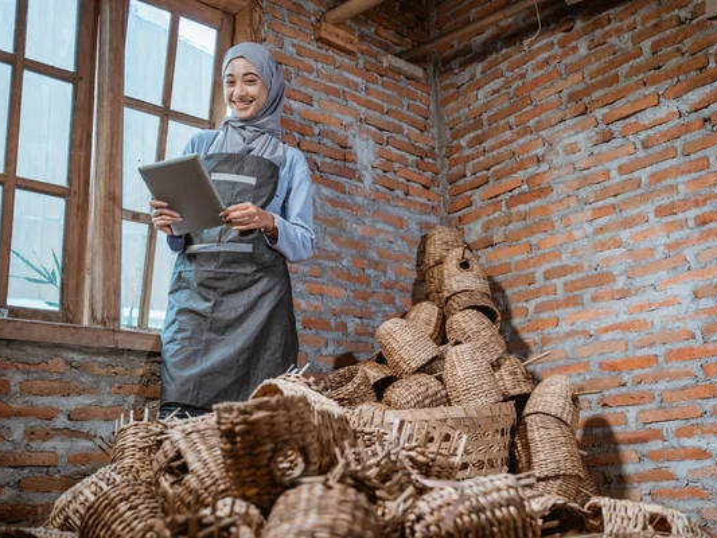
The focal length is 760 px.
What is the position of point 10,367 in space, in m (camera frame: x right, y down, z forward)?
(-1.33, 0.38, 2.87)

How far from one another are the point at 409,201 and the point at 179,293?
77.2 inches

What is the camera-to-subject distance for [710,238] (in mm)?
3485

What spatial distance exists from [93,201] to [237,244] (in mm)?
871

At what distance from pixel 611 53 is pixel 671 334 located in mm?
1518

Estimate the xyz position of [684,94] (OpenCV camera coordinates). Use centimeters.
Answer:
(157, -84, 369)

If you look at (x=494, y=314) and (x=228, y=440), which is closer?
(x=228, y=440)

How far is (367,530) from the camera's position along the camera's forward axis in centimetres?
130

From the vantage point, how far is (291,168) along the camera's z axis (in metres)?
3.19

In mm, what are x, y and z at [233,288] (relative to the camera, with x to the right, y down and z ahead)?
(-486, 76, 2938)

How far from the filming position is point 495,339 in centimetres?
370

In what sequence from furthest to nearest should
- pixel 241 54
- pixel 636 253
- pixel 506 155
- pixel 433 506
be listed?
pixel 506 155 > pixel 636 253 > pixel 241 54 > pixel 433 506

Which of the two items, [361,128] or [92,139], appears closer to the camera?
[92,139]

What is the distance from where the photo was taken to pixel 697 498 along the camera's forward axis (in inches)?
131

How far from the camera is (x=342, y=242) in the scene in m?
4.14

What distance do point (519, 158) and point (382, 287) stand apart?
107 centimetres

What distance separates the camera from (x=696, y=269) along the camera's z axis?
3507mm

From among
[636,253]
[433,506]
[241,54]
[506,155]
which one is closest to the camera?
[433,506]

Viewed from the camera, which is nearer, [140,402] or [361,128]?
[140,402]

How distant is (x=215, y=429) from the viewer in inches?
71.5

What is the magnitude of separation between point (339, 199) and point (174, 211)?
156 cm

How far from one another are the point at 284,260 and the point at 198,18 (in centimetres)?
163

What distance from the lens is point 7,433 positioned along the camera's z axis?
2831 mm
